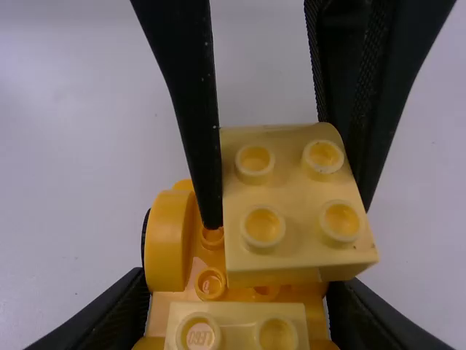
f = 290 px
Robot, how far up or down in your own frame do you need to shift to line up with the held yellow block @ column 292, row 196? No need to be exact. Use a full sentence.
The gripper's vertical error to the held yellow block @ column 292, row 196, expressed in its own frame, is 4 cm up.

Operator question: is the held yellow block @ column 292, row 196 on the right of the gripper?
yes

